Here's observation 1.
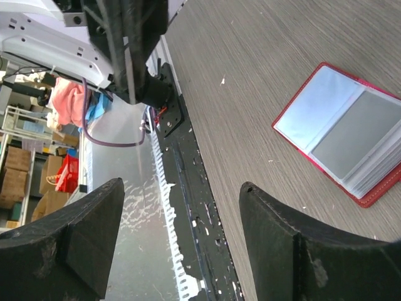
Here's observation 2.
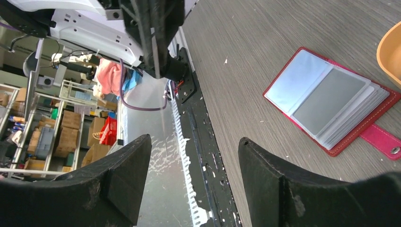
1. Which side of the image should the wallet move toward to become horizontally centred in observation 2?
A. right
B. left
B. left
